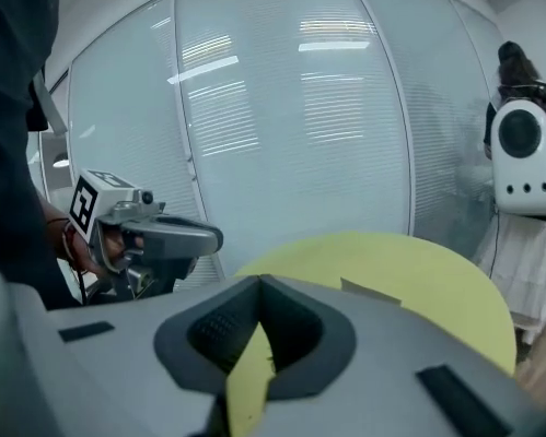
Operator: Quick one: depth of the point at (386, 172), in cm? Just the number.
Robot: 74.5
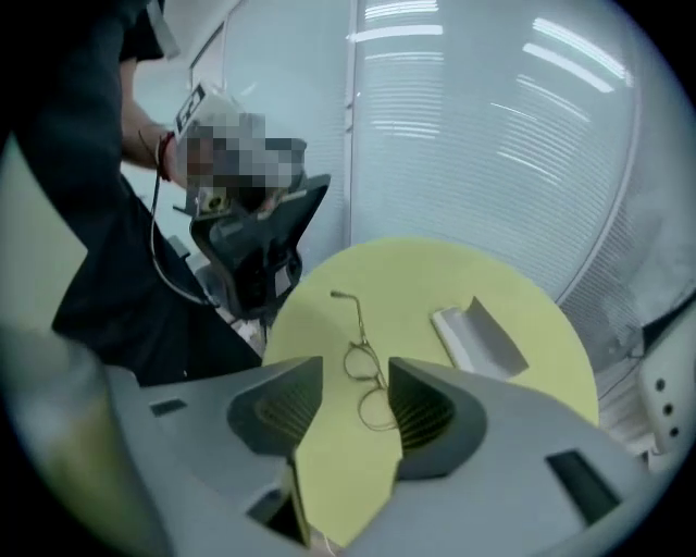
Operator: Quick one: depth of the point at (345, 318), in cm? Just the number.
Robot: 30.5
